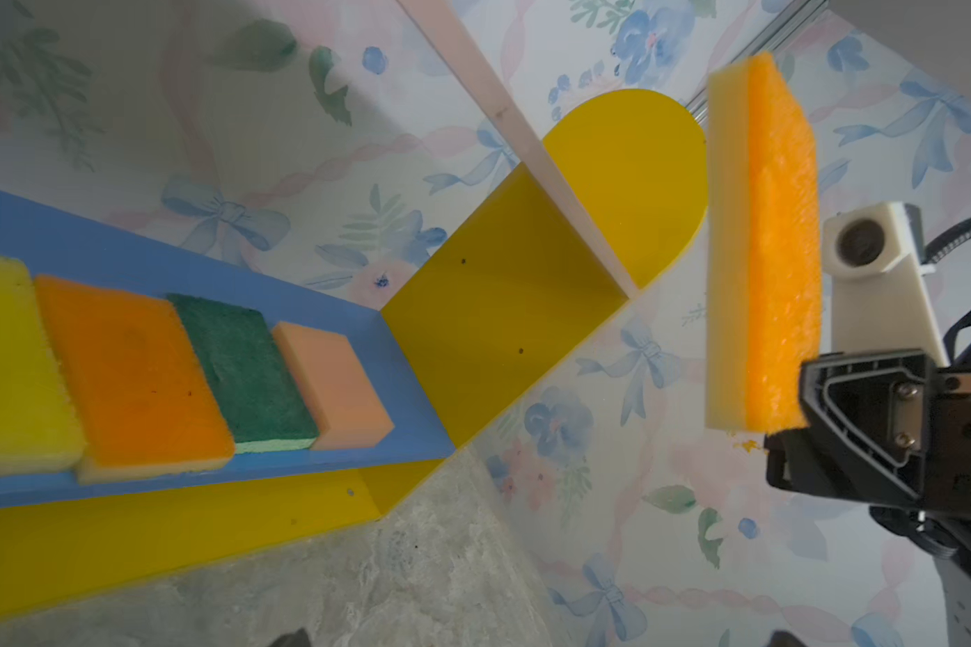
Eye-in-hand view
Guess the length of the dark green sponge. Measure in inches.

4.6 inches

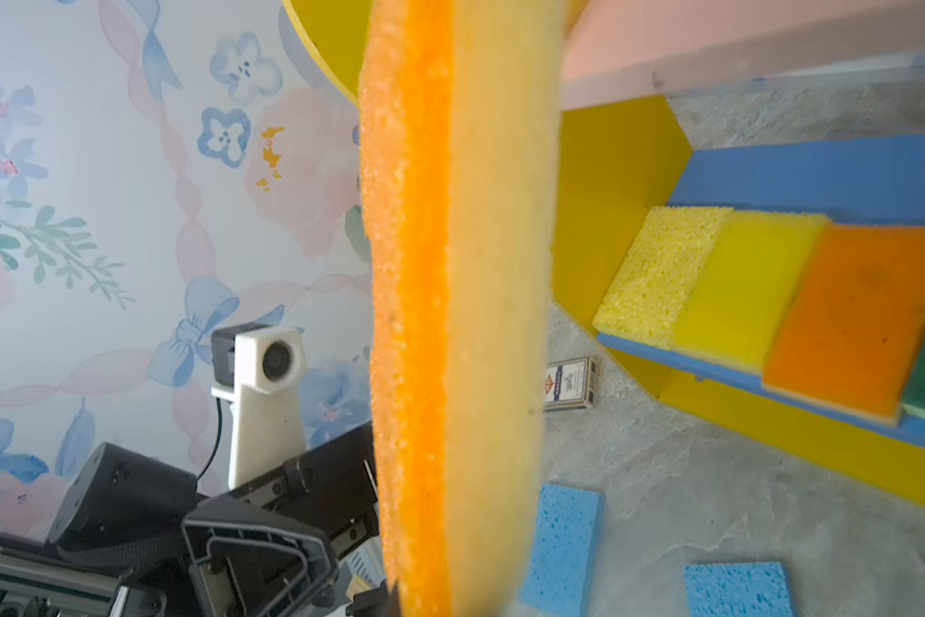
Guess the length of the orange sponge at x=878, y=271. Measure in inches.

4.5 inches

